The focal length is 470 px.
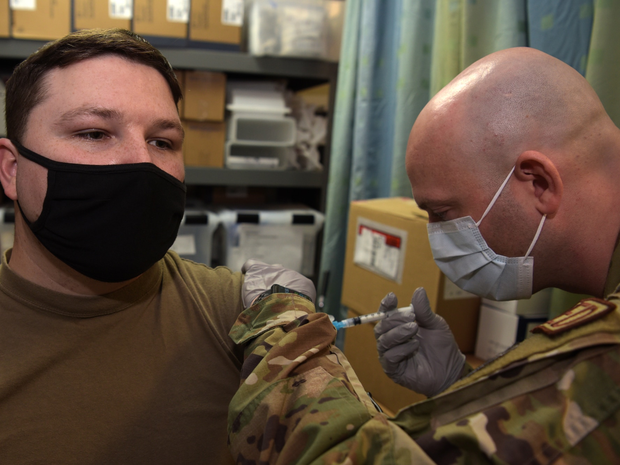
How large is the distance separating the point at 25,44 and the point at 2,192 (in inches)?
32.8

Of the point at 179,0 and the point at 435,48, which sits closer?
the point at 435,48

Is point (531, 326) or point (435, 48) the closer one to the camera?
point (531, 326)

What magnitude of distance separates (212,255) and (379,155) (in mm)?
948

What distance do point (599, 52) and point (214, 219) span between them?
1617 mm

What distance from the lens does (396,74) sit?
202 centimetres

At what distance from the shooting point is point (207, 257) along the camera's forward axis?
225 centimetres

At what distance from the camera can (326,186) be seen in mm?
2447

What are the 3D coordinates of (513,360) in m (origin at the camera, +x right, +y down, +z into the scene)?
(0.26, 0.16, 0.61)

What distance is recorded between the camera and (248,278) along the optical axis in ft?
3.31

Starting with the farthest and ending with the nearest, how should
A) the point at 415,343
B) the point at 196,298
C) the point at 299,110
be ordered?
1. the point at 299,110
2. the point at 415,343
3. the point at 196,298

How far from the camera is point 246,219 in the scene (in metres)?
2.27

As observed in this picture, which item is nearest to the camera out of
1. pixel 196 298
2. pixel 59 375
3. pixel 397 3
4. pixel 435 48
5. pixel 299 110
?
pixel 59 375

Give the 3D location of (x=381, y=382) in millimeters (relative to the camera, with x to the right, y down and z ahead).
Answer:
(240, 508, 1606)

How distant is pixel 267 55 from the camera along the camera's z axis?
2.18 m

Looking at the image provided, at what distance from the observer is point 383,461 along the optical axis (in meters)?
0.58

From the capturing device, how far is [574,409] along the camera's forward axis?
0.56 meters

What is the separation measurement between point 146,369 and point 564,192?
2.69 ft

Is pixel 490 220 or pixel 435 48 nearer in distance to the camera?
pixel 490 220

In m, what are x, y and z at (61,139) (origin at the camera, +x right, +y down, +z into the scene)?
(-0.42, -0.16, 0.79)

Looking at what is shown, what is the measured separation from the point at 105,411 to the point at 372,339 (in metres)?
1.02

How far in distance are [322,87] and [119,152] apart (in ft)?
8.10

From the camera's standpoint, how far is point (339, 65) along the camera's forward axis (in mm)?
2357
